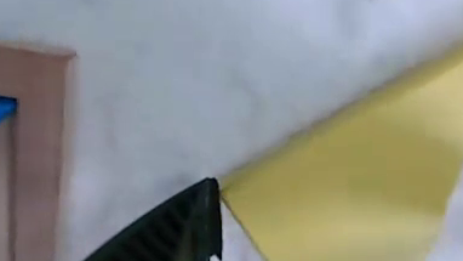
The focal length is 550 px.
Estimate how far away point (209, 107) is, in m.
0.12
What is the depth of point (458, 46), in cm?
11.9
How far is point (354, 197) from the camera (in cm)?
12.7
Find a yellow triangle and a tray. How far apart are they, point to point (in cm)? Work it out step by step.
Yellow triangle: at (372, 198), depth ≈ 12.7 cm
Tray: at (39, 162), depth ≈ 12.2 cm
Difference across the image ≈ 7.6 cm
Depth difference = 12.7 − 12.2 = 0.5 cm
Straight-line distance = √(difference across the image² + depth difference²) = √(7.6² + 0.5²) = 7.6 cm
